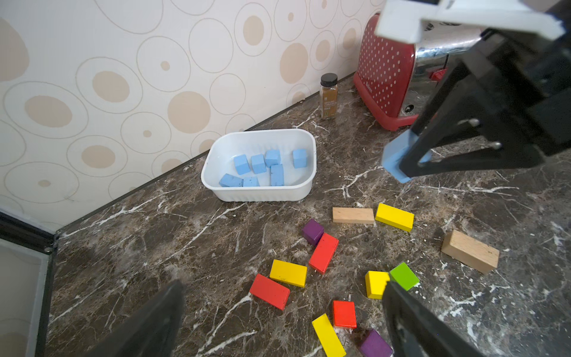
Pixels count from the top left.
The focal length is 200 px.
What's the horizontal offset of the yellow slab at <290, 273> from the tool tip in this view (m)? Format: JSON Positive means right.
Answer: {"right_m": 0.012}
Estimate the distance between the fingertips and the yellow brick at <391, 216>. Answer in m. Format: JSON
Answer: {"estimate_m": 0.340}
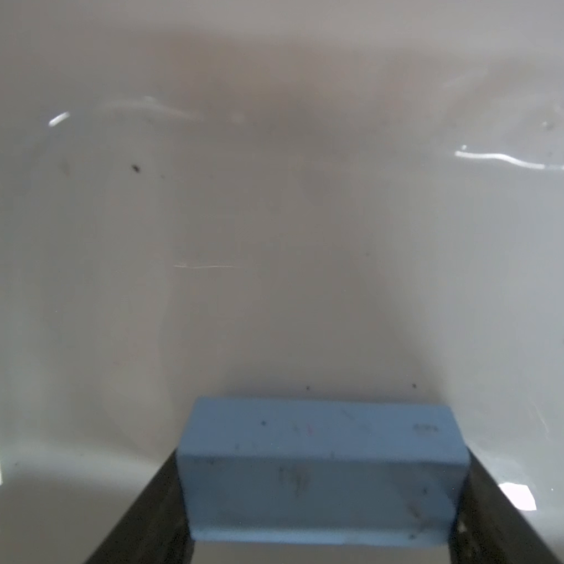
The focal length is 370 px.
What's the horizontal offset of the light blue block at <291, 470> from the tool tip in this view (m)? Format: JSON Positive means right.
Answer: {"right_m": -0.006}
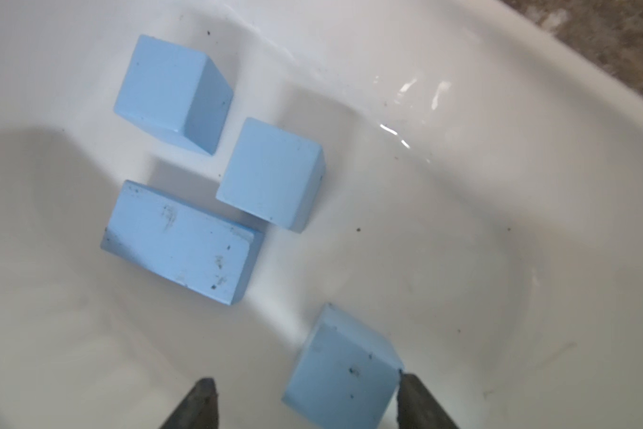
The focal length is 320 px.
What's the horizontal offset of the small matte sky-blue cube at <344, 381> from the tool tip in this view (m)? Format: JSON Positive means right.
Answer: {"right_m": 0.012}
